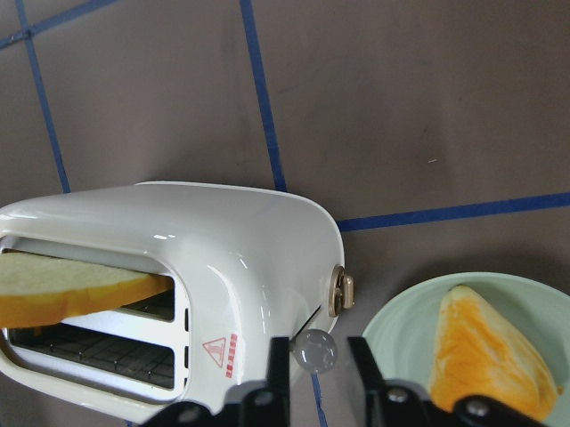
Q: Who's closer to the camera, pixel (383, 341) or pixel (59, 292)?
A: Pixel (59, 292)
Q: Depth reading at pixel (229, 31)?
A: 34.8 centimeters
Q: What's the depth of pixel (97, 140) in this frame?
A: 42.0 centimeters
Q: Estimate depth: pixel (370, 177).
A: 33.4 centimeters
